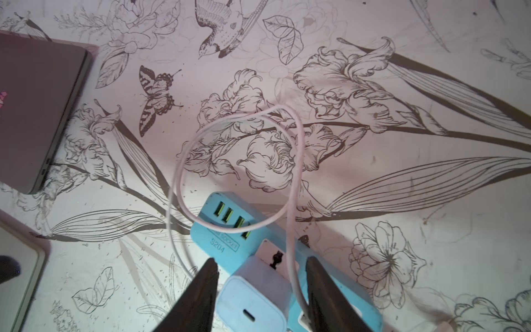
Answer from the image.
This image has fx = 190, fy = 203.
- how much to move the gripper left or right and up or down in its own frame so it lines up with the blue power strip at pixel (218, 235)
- Move the gripper 3.8 cm to the left and 3.8 cm down.
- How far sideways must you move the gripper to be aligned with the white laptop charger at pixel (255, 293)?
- That's 0.4 cm to the left.
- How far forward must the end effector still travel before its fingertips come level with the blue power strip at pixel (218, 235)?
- Close to 5.7 cm.
